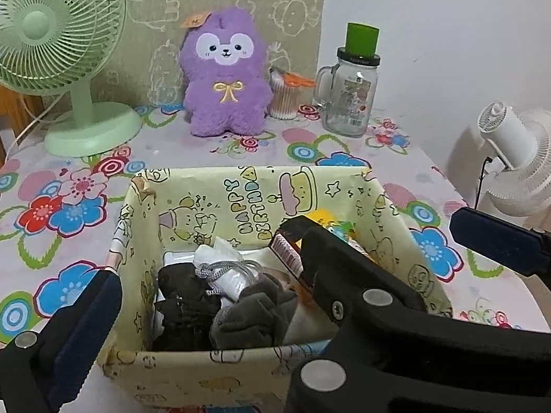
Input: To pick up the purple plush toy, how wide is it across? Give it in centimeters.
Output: 12.4 centimetres.
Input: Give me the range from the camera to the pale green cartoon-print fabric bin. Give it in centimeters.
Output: 25.8 centimetres.
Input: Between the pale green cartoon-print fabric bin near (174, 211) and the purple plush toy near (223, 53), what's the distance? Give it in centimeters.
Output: 30.6 centimetres.
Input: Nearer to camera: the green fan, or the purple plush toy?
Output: The green fan.
